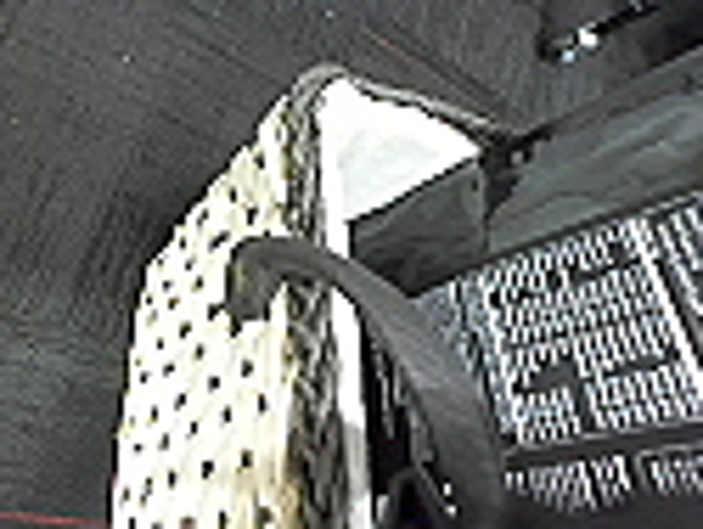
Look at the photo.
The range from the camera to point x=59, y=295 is 65.2 centimetres.
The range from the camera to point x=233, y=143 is 81.8 centimetres.
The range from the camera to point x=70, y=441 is 63.5 centimetres.
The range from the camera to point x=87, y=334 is 66.3 centimetres.
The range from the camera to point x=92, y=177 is 69.5 centimetres.
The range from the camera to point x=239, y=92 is 83.7 centimetres.
